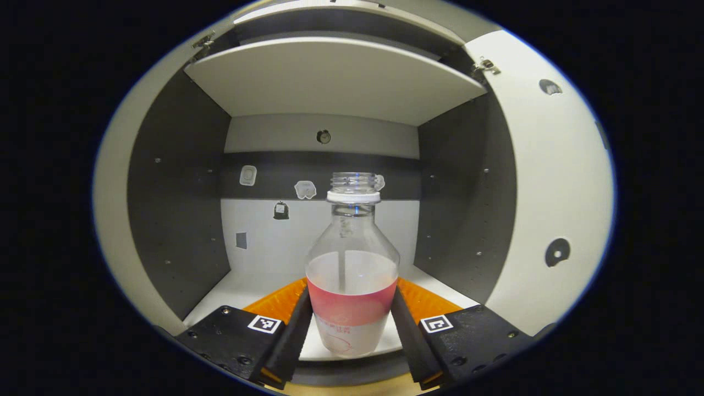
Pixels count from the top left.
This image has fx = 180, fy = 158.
How far is the point at [409, 260] from where the picture was taken?
[A] 22.4 cm
[B] 42.6 cm
[C] 11.7 cm
[D] 6.2 cm
Answer: B
In this picture, how far from the camera is the point at [434, 284]?
[A] 30.9 cm
[B] 98.9 cm
[C] 177.1 cm
[D] 55.3 cm
Answer: A
How far is the point at [433, 206] from where the picture was taken?
[A] 60.9 cm
[B] 36.5 cm
Answer: B
Relative to the camera, is the point at [451, 214] farther off than the point at [430, 313]?
[A] Yes
[B] No
Answer: A
From where this photo was taken, how far away is the point at [294, 172]?
[A] 34.9 cm
[B] 232.3 cm
[C] 65.6 cm
[D] 123.4 cm
Answer: A
